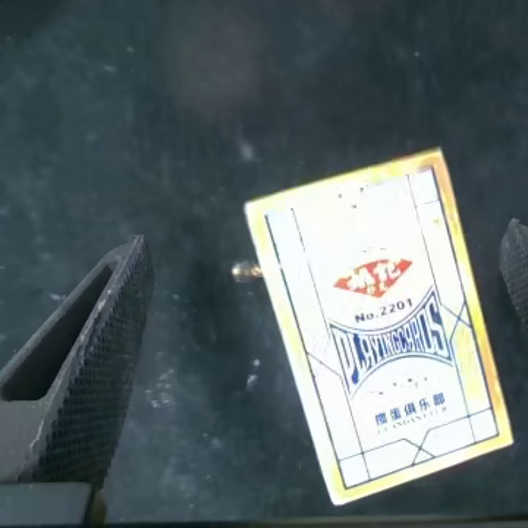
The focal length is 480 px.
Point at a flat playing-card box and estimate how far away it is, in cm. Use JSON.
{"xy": [382, 319], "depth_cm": 14.1}
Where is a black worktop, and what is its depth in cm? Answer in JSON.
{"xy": [6, 132], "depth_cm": 14.1}
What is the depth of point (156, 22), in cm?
14.5
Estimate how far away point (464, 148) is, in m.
0.159
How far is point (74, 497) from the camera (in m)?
0.060
